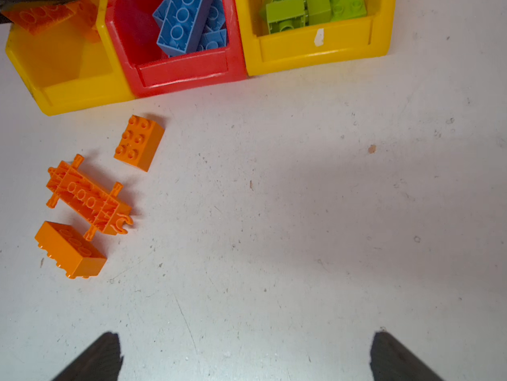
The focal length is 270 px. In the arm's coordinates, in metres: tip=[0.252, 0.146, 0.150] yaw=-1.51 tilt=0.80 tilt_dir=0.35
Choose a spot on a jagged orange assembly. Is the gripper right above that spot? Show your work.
Jagged orange assembly: at (89, 197)
Spot straight below the gripper: (285, 308)
Error right in the image ≈ -0.188 m
Error up in the image ≈ 0.097 m
Image right, in the arm's axes = (cos(yaw), sin(yaw)) = (cos(-1.51), sin(-1.51)) = (0.061, -0.998)
Image up, in the arm's axes = (-sin(yaw), cos(yaw)) = (0.998, 0.061)
Move = error right × image right + error up × image up = -0.188 × (0.061, -0.998) + 0.097 × (0.998, 0.061) = (0.085, 0.194) m
New position = tip + move = (0.252, 0.146) + (0.085, 0.194) = (0.337, 0.340) m
Distance to move = √(0.085² + 0.194²) = 0.212 m
Lined up (within 0.02 m)? 0.212 ≥ 0.02, so no
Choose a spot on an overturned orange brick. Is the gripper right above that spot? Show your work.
Overturned orange brick: at (69, 249)
Spot straight below the gripper: (285, 308)
Error right in the image ≈ -0.195 m
Error up in the image ≈ 0.048 m
Image right, in the arm's axes = (cos(yaw), sin(yaw)) = (cos(-1.51), sin(-1.51)) = (0.061, -0.998)
Image up, in the arm's axes = (-sin(yaw), cos(yaw)) = (0.998, 0.061)
Move = error right × image right + error up × image up = -0.195 × (0.061, -0.998) + 0.048 × (0.998, 0.061) = (0.036, 0.198) m
New position = tip + move = (0.252, 0.146) + (0.036, 0.198) = (0.288, 0.344) m
Distance to move = √(0.036² + 0.198²) = 0.201 m
Lined up (within 0.02 m)? 0.201 ≥ 0.02, so no
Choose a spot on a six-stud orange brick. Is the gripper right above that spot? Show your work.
Six-stud orange brick: at (139, 142)
Spot straight below the gripper: (285, 308)
Error right in the image ≈ -0.138 m
Error up in the image ≈ 0.147 m
Image right, in the arm's axes = (cos(yaw), sin(yaw)) = (cos(-1.51), sin(-1.51)) = (0.061, -0.998)
Image up, in the arm's axes = (-sin(yaw), cos(yaw)) = (0.998, 0.061)
Move = error right × image right + error up × image up = -0.138 × (0.061, -0.998) + 0.147 × (0.998, 0.061) = (0.138, 0.147) m
New position = tip + move = (0.252, 0.146) + (0.138, 0.147) = (0.390, 0.293) m
Distance to move = √(0.138² + 0.147²) = 0.202 m
Lined up (within 0.02 m)? 0.202 ≥ 0.02, so no
